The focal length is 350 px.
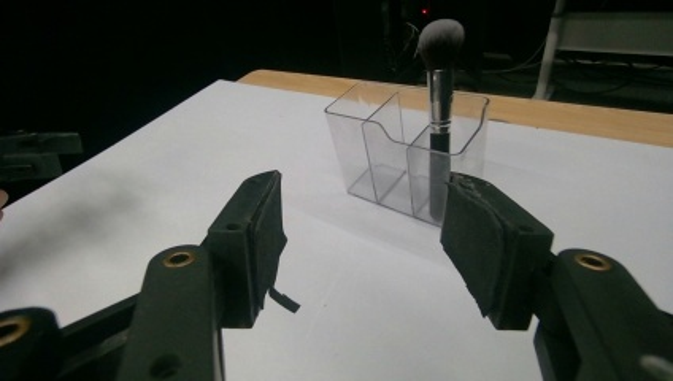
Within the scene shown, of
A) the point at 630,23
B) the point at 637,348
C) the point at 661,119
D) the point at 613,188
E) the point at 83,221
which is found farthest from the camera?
the point at 630,23

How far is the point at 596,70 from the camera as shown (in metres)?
1.72

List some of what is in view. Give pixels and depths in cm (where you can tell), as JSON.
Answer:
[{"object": "makeup brush", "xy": [435, 96], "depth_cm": 27.6}, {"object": "clear plastic organizer", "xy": [405, 151]}]

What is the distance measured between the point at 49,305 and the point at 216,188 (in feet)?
0.66

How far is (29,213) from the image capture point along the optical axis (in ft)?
1.58

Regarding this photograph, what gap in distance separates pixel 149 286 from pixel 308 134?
435 mm

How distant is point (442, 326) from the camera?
0.25m

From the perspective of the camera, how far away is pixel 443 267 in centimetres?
28.2

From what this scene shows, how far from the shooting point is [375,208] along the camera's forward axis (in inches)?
13.71

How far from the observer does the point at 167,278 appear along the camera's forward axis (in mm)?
64

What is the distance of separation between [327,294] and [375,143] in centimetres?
13.3

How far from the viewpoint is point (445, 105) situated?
0.28m

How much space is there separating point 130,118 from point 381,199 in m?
0.93

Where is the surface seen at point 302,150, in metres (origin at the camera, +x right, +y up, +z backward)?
(-0.044, 0.053, -0.459)

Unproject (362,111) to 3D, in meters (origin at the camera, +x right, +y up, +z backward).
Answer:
(0.027, 0.078, -0.345)

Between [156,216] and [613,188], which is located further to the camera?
[156,216]

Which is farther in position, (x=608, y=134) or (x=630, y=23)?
(x=630, y=23)

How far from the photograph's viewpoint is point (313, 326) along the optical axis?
0.882ft
